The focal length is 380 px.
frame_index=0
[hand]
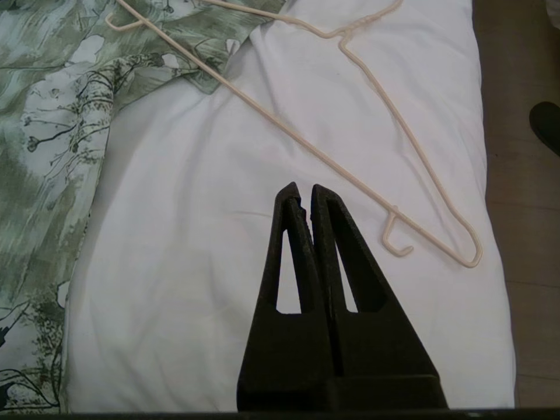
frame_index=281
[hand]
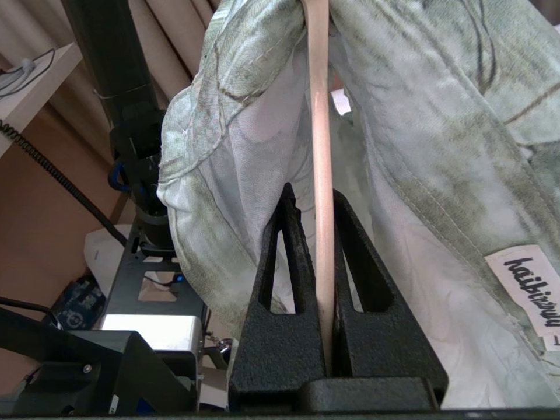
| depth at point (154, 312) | 54.4 centimeters. |
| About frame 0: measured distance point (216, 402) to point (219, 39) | 27.6 centimeters. |
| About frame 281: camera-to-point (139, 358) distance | 30.8 centimeters. |
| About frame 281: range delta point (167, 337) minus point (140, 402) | 20.1 centimeters. |
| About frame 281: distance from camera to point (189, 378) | 49.3 centimeters. |
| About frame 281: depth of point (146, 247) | 59.3 centimeters. |
